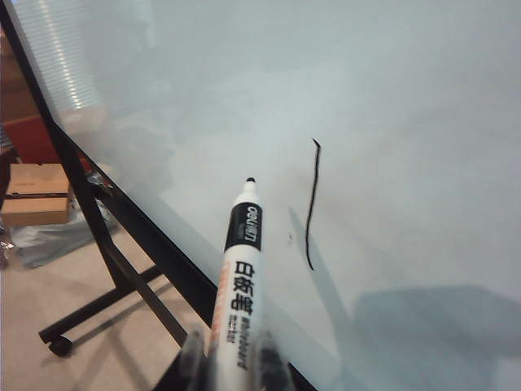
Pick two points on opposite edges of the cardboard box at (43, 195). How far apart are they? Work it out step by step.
Real span ≈ 27.8 cm
Endpoints: (6, 195), (68, 195)
Span in the image = 68 − 6 = 62 px
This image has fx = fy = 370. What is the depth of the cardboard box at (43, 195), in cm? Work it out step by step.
Distance = focal length × real span ÷ span in the image = 370 × 27.8 ÷ 62 = 165.9 cm
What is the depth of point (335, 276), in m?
0.248
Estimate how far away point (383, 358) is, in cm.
24.4
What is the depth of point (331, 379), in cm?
31.7
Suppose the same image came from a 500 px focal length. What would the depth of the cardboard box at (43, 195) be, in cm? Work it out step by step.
Distance = focal length × real span ÷ span in the image = 500 × 27.8 ÷ 62 = 224.2 cm
